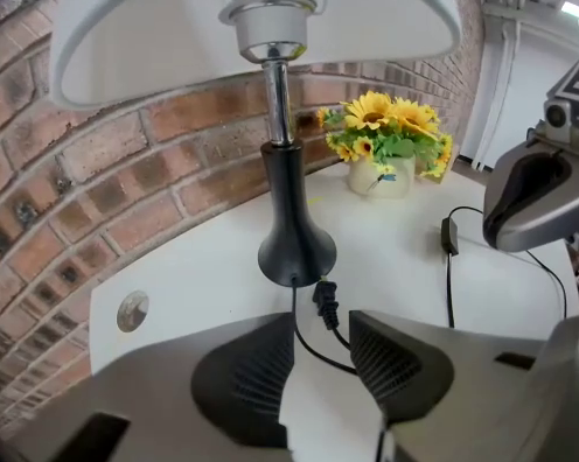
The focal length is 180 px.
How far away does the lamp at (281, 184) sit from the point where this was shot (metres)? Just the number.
0.142
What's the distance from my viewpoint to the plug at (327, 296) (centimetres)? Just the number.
14.9
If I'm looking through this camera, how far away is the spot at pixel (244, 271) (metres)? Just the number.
0.209
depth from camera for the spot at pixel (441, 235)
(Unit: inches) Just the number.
7.4
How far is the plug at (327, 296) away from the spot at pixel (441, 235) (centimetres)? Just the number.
18.7
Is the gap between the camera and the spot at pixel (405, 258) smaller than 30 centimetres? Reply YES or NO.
YES
